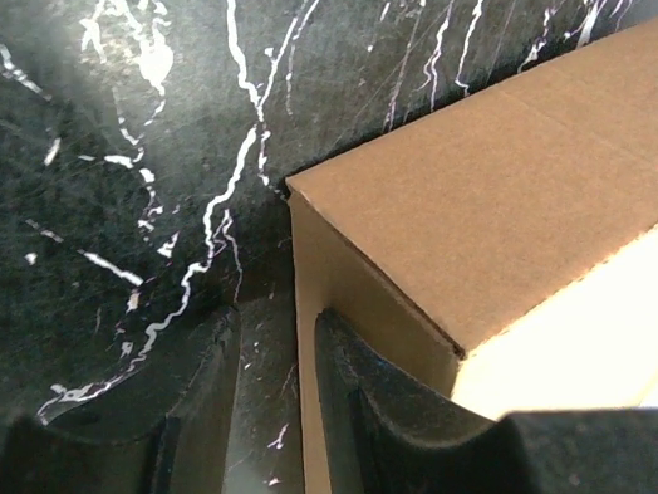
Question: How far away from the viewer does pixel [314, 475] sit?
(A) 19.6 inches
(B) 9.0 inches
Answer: (B)

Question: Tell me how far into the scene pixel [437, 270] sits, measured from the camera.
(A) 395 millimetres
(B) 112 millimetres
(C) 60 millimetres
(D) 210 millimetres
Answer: (B)

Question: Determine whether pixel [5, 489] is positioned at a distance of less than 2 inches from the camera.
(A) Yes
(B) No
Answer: (A)

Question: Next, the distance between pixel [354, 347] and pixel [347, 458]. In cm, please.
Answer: 2.6 centimetres

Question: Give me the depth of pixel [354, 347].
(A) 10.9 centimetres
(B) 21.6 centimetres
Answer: (A)

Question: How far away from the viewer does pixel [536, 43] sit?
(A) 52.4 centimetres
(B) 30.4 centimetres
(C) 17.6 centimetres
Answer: (C)

